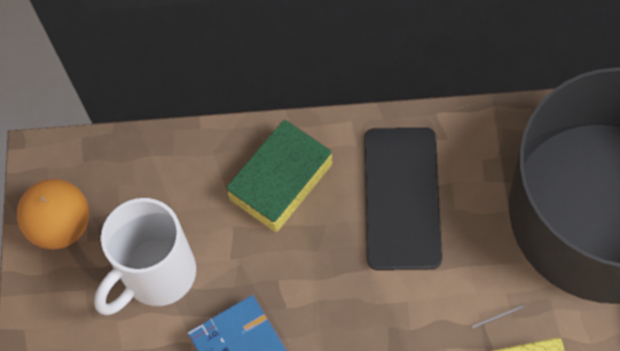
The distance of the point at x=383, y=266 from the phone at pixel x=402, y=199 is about 0.074 m.
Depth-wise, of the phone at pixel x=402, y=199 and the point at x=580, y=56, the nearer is the phone at pixel x=402, y=199.
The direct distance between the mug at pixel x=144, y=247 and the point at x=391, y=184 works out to 0.255 m.
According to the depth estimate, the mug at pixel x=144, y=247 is 1.120 m from the camera.
